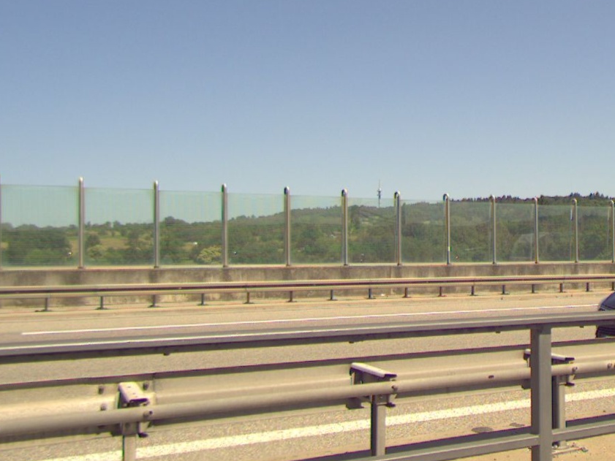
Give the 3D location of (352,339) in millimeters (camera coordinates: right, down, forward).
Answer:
(767, 1743, 12101)

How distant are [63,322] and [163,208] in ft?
20.8

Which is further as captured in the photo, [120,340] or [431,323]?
[431,323]

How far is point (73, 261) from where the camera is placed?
2240cm

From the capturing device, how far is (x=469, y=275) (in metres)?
24.9

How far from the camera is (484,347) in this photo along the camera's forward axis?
35.2 ft

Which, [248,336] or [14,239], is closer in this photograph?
[248,336]

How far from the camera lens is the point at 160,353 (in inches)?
441

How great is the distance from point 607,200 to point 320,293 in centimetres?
1354

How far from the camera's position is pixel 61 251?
22307 mm

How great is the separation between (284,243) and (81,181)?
6157mm

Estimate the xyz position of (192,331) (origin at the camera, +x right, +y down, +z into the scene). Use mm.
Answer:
(-2055, 1822, 14280)

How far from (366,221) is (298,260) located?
35579mm

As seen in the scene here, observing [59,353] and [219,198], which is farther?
[219,198]

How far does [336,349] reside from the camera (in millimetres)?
10999

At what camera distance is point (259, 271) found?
2388cm

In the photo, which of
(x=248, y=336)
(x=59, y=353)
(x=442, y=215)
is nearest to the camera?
(x=59, y=353)

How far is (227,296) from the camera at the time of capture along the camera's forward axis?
900 inches

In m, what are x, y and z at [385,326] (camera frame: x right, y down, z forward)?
(1.56, 1.83, 14.29)

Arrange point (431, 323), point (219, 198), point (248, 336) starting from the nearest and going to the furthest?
point (248, 336), point (431, 323), point (219, 198)

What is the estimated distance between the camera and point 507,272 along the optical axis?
25445mm

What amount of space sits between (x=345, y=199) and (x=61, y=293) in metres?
8.90

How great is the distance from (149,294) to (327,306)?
223 inches
